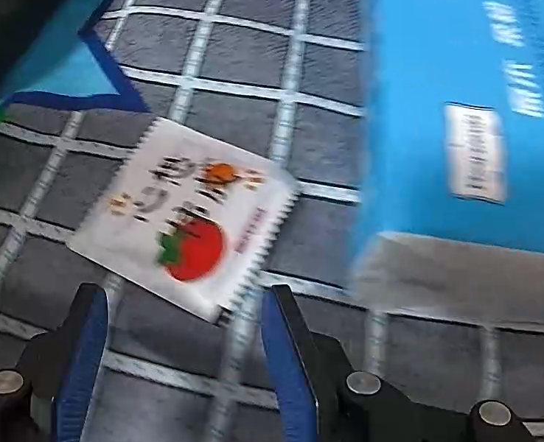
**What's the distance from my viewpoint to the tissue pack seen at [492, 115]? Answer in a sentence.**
The z-distance from the camera to the tissue pack seen at [492, 115] is 11.0 centimetres.

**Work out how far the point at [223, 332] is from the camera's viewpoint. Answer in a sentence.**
The distance from the camera to the point at [223, 332] is 13.9 centimetres.

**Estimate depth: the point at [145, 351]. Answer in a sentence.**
The distance between the lens and the point at [145, 351] is 13.6 centimetres.

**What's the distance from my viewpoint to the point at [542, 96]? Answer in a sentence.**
From the look of it, the point at [542, 96] is 11.4 centimetres from the camera.

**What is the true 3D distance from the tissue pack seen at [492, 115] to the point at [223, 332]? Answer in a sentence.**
Going straight from the tissue pack seen at [492, 115] to the point at [223, 332] covers 10.1 centimetres.

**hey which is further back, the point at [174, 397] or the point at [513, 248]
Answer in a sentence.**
Comparing the point at [513, 248] and the point at [174, 397], the more distant object is the point at [174, 397].

